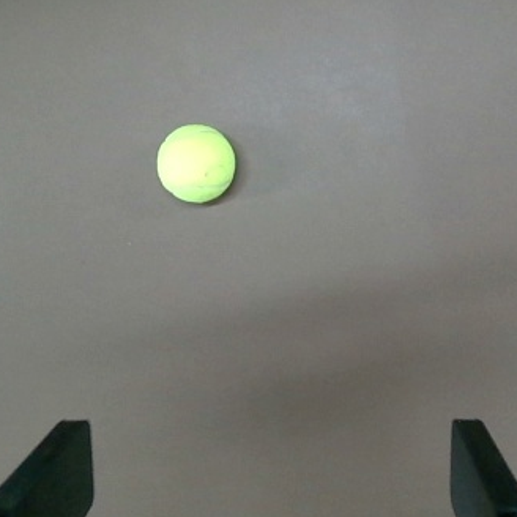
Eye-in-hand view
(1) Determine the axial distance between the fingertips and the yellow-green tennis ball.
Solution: 39.4 cm
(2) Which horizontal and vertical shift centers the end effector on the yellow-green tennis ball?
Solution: Left by 9.4 cm, then up by 6.3 cm
